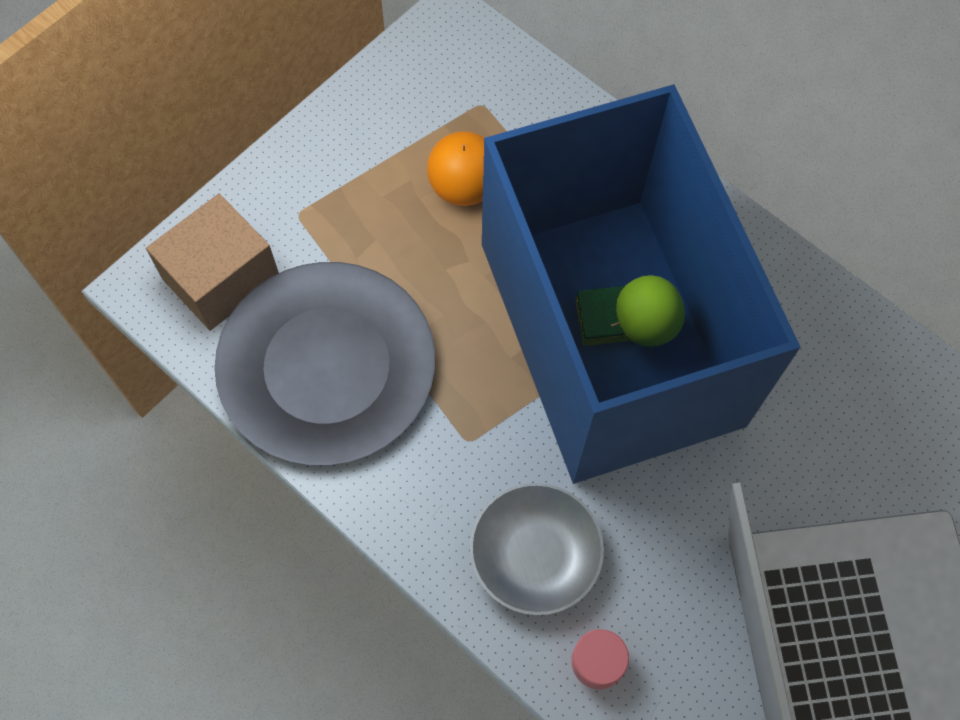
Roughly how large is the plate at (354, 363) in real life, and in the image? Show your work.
Physical size ≈ 23.7 cm
Edge pixels: (215, 363), (434, 363)
Size in the image = 434 - 215 = 219 px
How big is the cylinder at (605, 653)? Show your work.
Physical size ≈ 5.7 cm
Edge pixels: (579, 680), (620, 638)
Size in the image = √((620 - 579)² + (680 - 638)²) = 59 px
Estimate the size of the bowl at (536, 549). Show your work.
Physical size ≈ 13.5 cm
Edge pixels: (470, 549), (603, 549)
Size in the image = 603 - 470 = 133 px
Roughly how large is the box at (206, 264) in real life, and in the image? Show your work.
Physical size ≈ 10.7 cm
Edge pixels: (175, 292), (250, 226)
Size in the image = √((250 - 175)² + (292 - 226)²) = 100 px
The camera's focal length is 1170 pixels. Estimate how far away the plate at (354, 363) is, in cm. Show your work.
Depth = focal length · physical size / size in the image = 1170 · 23.7 / 219 = 126.6 cm
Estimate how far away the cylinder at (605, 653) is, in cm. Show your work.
Depth = focal length · physical size / size in the image = 1170 · 5.7 / 59 = 113.0 cm
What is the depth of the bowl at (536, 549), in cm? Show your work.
Depth = focal length · physical size / size in the image = 1170 · 13.5 / 133 = 118.8 cm
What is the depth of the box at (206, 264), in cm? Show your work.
Depth = focal length · physical size / size in the image = 1170 · 10.7 / 100 = 125.2 cm
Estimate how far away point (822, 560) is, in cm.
119.4
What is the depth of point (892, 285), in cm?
208.8
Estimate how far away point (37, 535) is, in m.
1.90
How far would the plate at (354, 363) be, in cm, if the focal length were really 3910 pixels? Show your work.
Depth = focal length · physical size / size in the image = 3910 · 23.7 / 219 = 423.1 cm
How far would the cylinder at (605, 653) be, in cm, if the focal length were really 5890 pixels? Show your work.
Depth = focal length · physical size / size in the image = 5890 · 5.7 / 59 = 569.0 cm
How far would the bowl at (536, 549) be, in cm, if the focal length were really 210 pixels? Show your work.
Depth = focal length · physical size / size in the image = 210 · 13.5 / 133 = 21.3 cm
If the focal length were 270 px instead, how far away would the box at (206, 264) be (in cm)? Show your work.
Depth = focal length · physical size / size in the image = 270 · 10.7 / 100 = 28.9 cm
